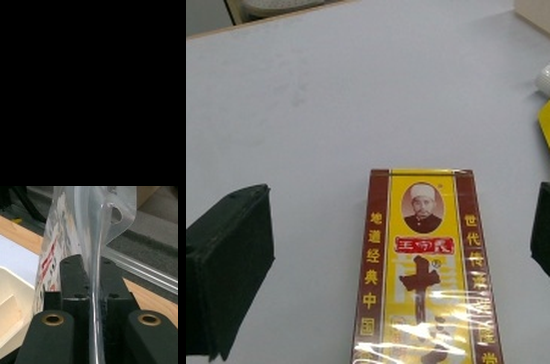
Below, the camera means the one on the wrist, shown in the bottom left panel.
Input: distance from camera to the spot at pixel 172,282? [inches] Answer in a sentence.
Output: The depth of the spot at pixel 172,282 is 48.8 inches.
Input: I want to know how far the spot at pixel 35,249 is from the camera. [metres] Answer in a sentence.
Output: The depth of the spot at pixel 35,249 is 0.520 metres.
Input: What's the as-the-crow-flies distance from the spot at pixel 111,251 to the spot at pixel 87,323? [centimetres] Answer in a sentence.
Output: As the crow flies, the spot at pixel 111,251 to the spot at pixel 87,323 is 131.1 centimetres.
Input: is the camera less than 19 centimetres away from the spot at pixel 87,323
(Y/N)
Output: Y.
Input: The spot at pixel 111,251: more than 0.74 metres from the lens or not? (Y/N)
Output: Y.
